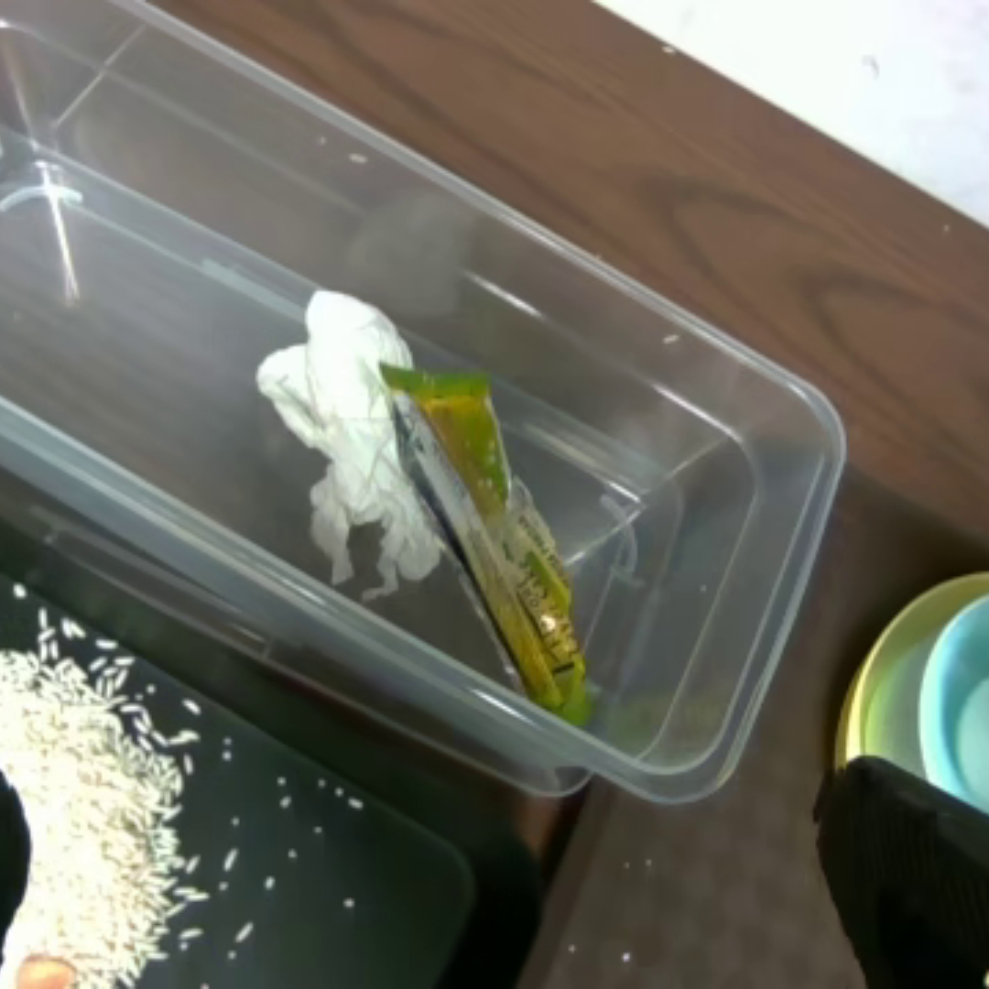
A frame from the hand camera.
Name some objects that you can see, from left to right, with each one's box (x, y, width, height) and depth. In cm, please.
crumpled white tissue: [258, 291, 184, 311]; 30.9 cm
green snack wrapper: [382, 365, 209, 360]; 30.4 cm

